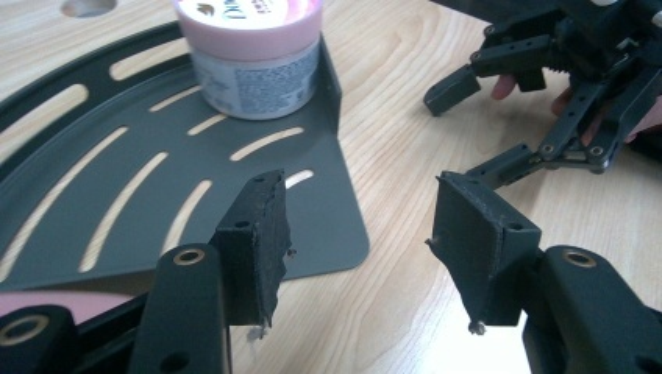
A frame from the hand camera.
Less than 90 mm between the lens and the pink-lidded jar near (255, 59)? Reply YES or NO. NO
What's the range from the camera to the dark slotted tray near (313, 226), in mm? 200
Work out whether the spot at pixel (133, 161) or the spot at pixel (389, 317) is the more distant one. spot at pixel (133, 161)
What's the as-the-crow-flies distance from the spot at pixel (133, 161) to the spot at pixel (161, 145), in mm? 20
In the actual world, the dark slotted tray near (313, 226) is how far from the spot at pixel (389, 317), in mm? 65
